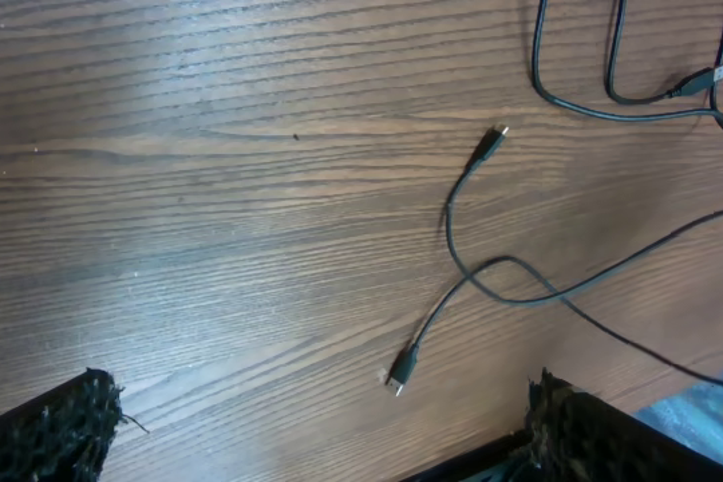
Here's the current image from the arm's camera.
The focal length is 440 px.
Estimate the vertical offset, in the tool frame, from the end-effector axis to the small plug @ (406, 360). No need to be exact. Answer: Down 19 centimetres
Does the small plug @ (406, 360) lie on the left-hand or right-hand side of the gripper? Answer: Right
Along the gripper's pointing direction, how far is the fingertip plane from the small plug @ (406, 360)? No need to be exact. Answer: About 23 centimetres
